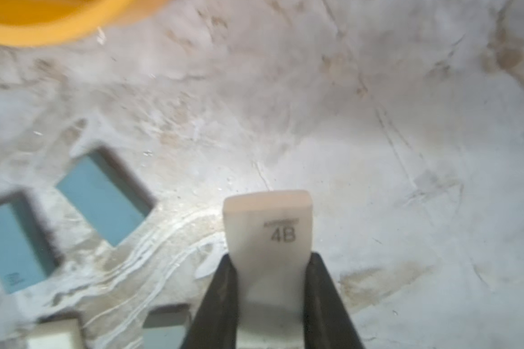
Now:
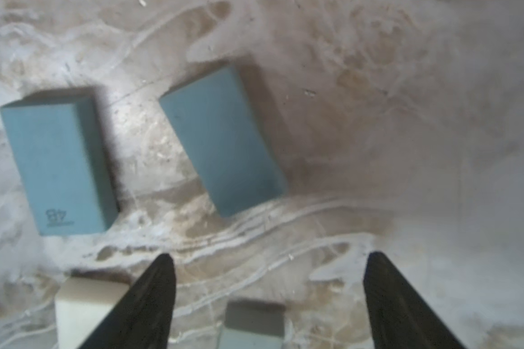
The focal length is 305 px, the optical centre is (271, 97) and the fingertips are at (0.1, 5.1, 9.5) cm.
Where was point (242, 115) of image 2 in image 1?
[103, 180]
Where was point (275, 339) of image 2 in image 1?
[180, 327]
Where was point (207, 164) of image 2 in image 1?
[93, 216]
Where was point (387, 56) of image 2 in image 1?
[183, 118]
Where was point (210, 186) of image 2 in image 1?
[99, 229]
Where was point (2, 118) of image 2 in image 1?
out of view
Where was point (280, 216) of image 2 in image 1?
[160, 237]
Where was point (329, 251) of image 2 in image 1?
[201, 253]
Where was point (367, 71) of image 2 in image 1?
[175, 130]
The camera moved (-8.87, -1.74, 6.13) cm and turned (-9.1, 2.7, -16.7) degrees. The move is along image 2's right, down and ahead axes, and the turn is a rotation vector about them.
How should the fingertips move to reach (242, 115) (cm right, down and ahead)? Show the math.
Match in image 1: (103, 180)
Lens distortion: small
Without the rotation = (103, 180) rotated by (9.1, -2.7, 16.7) degrees = (77, 78)
Shift in x = 77 − 242 = -165 px
Pixels from centre = 77 − 271 = -194 px
Depth = (focal length × move right − pixels from centre × move ahead) / shift = (305 × (-8.87) − (-194) × 6.13) / (-165) = (-2705.35 − (-1189.22)) / (-165) = -1516.13 / (-165) = 9.2 cm
Right of the camera = (x − centre x) × depth / focal length = (242 − 271) × 9.2 / 305 = -0.9 cm
Down from the camera = (y − centre y) × depth / focal length = (115 − 97) × 9.2 / 305 = 0.5 cm
Offset = (right, down, depth) − fingertips = (-0.9, 0.5, 9.2) − (0.1, 5.1, 9.5) = (-1.0, -4.6, -0.3) cm
Between the fingers? no
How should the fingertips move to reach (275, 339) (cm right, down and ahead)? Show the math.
Match in image 1: (180, 327)
Lens distortion: small
Without the rotation = (180, 327) rotated by (9.1, -2.7, 16.7) degrees = (122, 229)
Shift in x = 122 − 275 = -153 px
Pixels from centre = 122 − 271 = -149 px
Depth = (focal length × move right − pixels from centre × move ahead) / shift = (305 × (-8.87) − (-149) × 6.13) / (-153) = (-2705.35 − (-913.37)) / (-153) = -1791.98 / (-153) = 11.7 cm
Right of the camera ≈ 0.1 cm
Down from the camera ≈ 8.7 cm
Offset = (right, down, depth) − fingertips = (0.1, 8.7, 11.7) − (0.1, 5.1, 9.5) = (0.0, 3.6, 2.2) cm
Between the fingers? no
